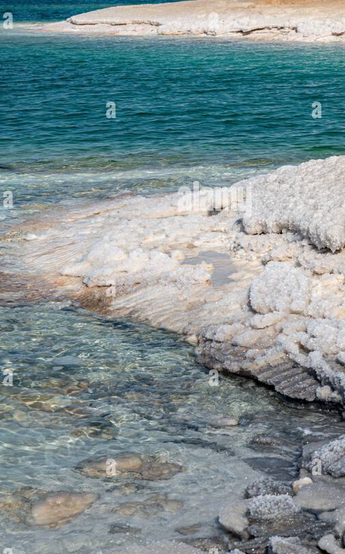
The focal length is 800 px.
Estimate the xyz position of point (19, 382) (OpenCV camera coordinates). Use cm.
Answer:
(-142, 98, 764)

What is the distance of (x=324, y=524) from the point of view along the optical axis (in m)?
5.20

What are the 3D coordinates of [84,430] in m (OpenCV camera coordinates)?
(-0.73, 1.27, 6.77)

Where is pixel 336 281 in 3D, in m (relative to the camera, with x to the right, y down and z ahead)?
(1.74, 0.04, 8.44)

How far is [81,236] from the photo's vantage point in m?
11.5

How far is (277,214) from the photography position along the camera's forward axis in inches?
387

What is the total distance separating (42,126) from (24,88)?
277 inches

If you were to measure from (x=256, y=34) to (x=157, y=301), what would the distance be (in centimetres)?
3849

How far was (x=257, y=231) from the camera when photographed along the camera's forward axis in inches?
396

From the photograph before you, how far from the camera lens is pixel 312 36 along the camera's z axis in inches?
1661

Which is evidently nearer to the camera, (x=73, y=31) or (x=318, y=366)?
(x=318, y=366)

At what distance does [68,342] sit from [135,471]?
8.56ft

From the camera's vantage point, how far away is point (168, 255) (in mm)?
10111

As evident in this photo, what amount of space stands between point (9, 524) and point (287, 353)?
3124 mm

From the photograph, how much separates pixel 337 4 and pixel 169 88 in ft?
72.6

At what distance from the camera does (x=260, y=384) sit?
24.5ft

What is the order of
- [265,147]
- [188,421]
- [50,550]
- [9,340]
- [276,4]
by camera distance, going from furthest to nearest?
1. [276,4]
2. [265,147]
3. [9,340]
4. [188,421]
5. [50,550]

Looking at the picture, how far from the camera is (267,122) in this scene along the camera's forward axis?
842 inches

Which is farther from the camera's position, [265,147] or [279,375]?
[265,147]

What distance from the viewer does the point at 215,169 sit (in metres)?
16.1

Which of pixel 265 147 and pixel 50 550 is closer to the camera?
pixel 50 550

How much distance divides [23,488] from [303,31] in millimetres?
40749

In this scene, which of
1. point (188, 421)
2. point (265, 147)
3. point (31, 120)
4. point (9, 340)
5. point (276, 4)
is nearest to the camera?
point (188, 421)
